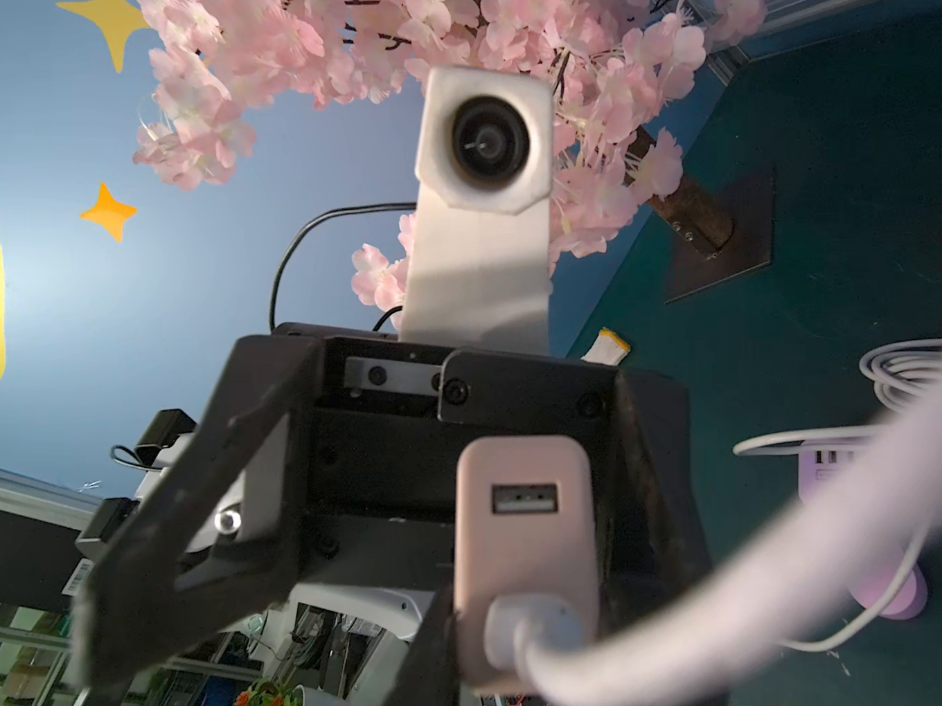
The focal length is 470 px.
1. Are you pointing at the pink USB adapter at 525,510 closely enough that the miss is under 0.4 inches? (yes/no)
no
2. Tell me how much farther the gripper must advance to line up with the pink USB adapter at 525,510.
0.2 inches
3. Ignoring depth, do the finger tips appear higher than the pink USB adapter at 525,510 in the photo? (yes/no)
no
